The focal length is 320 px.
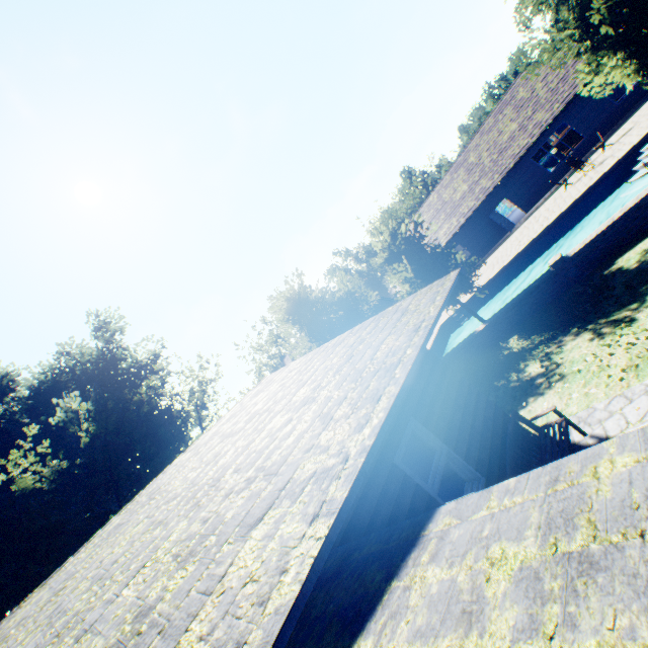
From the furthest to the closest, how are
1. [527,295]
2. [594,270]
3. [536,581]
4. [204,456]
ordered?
[527,295] > [594,270] > [204,456] > [536,581]

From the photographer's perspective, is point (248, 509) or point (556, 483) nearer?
point (556, 483)

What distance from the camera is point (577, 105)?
888 inches

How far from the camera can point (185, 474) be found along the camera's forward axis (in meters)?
6.57

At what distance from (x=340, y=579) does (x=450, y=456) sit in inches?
143

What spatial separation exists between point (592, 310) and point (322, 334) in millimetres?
10767

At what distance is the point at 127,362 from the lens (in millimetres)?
47500

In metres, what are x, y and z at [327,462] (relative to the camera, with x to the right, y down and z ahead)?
(0.03, 1.35, 3.17)

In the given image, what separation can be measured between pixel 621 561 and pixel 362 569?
190cm

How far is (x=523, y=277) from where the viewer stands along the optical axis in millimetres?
20016

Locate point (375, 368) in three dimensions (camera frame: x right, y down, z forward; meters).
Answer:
(0.74, 0.64, 4.71)

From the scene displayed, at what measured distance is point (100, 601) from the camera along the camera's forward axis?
148 inches

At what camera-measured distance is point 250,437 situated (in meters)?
5.79

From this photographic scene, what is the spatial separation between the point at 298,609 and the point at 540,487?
163 cm

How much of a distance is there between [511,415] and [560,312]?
5420 mm

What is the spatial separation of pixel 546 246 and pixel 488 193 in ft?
34.8

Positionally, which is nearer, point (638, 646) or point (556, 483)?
point (638, 646)

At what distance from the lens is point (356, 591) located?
2.22 meters

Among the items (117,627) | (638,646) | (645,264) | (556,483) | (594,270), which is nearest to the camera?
(638,646)

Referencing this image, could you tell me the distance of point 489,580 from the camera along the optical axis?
1396 millimetres

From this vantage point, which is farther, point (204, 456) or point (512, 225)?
point (512, 225)

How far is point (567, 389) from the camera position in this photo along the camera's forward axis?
7.02 metres

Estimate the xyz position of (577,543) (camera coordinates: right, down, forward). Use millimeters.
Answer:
(954, 825, 1219)
